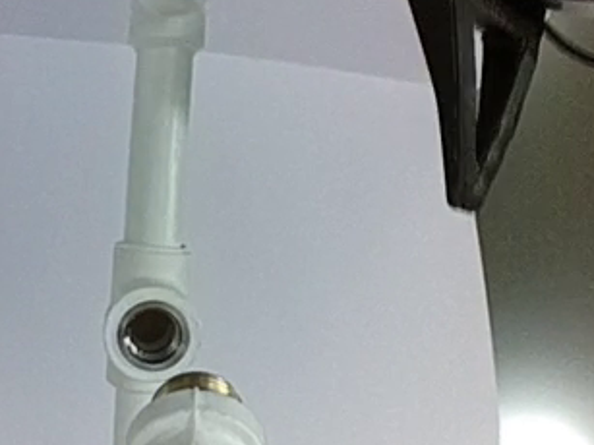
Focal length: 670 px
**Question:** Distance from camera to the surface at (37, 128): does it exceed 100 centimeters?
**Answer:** No.

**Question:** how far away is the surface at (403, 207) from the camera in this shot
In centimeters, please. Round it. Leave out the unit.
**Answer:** 91

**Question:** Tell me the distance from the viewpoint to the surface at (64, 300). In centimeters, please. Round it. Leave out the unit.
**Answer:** 70

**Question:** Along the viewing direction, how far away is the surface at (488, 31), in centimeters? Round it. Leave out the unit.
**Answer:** 21

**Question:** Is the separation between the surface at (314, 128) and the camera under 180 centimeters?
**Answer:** Yes.

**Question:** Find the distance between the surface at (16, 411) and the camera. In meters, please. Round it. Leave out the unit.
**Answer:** 0.64

